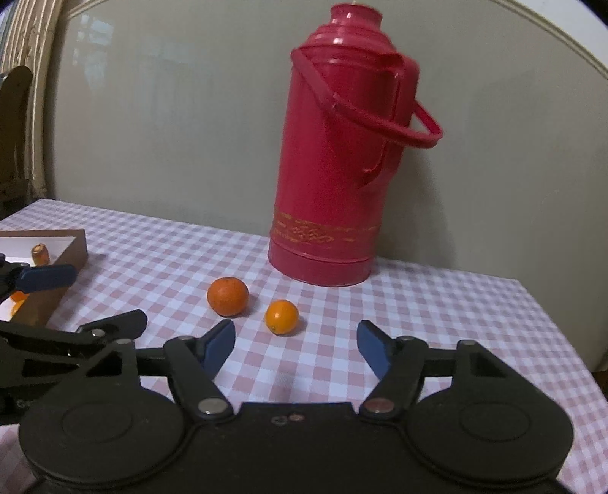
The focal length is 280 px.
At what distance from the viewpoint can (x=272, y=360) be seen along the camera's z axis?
0.235m

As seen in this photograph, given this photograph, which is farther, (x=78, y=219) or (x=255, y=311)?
(x=78, y=219)

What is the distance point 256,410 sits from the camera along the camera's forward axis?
0.183 ft

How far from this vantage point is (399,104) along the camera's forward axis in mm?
238

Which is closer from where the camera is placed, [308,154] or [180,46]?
[308,154]

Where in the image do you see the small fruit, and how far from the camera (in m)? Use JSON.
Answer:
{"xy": [282, 317], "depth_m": 0.256}

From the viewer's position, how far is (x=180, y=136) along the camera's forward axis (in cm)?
46.7

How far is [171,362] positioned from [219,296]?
0.194 metres

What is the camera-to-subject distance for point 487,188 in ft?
1.336

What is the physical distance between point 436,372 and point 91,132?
749 mm

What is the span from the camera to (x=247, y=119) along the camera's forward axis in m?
0.437

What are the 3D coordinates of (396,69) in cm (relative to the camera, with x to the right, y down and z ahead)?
(10.2, -19.4, 23.3)

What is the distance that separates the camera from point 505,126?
1.169 feet

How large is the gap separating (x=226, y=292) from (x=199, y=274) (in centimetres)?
9.3

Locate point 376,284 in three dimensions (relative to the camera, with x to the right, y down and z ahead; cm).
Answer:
(10.8, 3.8, 37.7)

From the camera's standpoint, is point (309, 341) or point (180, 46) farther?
point (180, 46)

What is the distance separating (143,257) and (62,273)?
21.6cm

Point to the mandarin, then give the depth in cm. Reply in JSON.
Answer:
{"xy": [228, 296], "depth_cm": 26.7}

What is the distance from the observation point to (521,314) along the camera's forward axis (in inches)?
13.12
